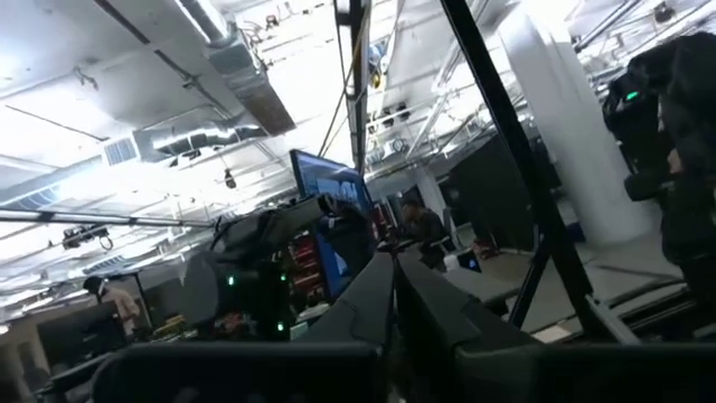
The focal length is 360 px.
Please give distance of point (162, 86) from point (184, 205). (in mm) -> I get 1885 millimeters.
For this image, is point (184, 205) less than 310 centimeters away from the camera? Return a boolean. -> false
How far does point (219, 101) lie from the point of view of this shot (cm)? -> It's about 379.2 centimeters away.
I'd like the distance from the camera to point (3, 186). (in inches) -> About 126.8 inches.
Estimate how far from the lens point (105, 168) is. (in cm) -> Somewhere near 361.7 centimeters.
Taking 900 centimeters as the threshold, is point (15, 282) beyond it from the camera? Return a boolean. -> false
